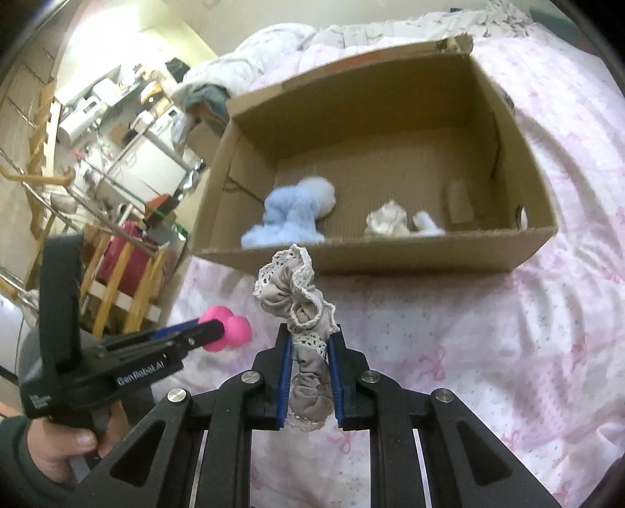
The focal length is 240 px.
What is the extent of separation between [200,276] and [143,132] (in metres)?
2.770

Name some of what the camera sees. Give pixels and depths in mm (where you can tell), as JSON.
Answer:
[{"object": "beige lace-trimmed scrunchie", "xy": [300, 309]}, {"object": "bedspread", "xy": [508, 351], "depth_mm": 118}]

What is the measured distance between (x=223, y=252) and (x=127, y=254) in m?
1.587

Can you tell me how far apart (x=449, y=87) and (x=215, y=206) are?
0.280 metres

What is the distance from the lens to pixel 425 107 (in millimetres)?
192

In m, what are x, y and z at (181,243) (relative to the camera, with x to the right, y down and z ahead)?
(-0.901, -0.195, 1.496)

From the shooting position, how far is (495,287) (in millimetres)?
148

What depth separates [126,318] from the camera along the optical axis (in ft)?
4.023

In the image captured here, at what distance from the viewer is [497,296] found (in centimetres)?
14.3

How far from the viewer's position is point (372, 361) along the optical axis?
0.173 meters

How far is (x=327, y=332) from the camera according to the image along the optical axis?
0.345 feet

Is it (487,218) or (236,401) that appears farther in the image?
(487,218)

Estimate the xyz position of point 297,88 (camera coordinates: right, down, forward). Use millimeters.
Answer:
(-14, -191, 198)

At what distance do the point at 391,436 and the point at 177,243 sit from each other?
177.5 centimetres

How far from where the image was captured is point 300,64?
0.552 m

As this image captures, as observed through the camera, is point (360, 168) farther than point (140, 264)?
No

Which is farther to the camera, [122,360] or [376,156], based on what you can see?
[376,156]

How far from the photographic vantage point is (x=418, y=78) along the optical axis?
15.9cm
